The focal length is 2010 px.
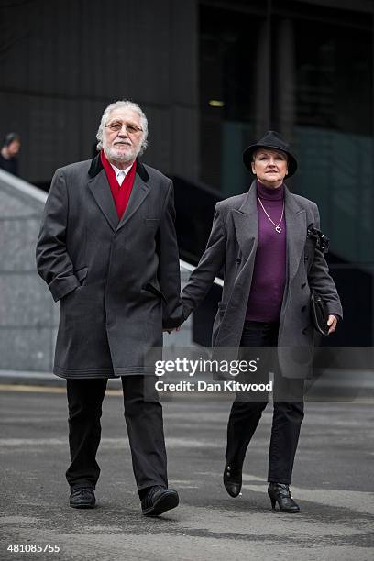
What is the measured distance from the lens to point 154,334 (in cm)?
995

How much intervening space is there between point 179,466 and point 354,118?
21748 millimetres

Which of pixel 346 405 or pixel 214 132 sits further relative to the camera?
pixel 214 132

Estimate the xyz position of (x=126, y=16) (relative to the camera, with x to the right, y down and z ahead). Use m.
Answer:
(-0.98, -4.28, 32.67)

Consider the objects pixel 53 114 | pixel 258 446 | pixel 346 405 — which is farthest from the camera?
pixel 53 114

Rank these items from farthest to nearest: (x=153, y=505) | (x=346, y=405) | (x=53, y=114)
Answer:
(x=53, y=114) > (x=346, y=405) > (x=153, y=505)

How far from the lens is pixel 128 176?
33.2ft

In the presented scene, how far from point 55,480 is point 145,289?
2.03 meters

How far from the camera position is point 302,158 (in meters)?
33.6

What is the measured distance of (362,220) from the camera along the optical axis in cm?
3311

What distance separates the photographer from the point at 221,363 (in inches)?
405

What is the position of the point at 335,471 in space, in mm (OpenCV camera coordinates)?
(935, 1199, 12617)

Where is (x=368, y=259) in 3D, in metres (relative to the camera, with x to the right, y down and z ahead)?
(2.97, -0.34, 32.87)

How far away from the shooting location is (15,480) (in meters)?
11.4

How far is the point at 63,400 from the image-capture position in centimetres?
2061

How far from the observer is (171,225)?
10.1m

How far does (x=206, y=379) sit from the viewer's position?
34.0ft

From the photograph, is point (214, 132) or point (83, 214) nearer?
point (83, 214)

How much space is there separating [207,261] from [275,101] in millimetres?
23509

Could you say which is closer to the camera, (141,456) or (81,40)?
(141,456)

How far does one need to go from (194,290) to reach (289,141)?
2337 cm

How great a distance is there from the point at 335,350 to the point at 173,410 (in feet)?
14.8

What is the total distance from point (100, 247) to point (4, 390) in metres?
13.1
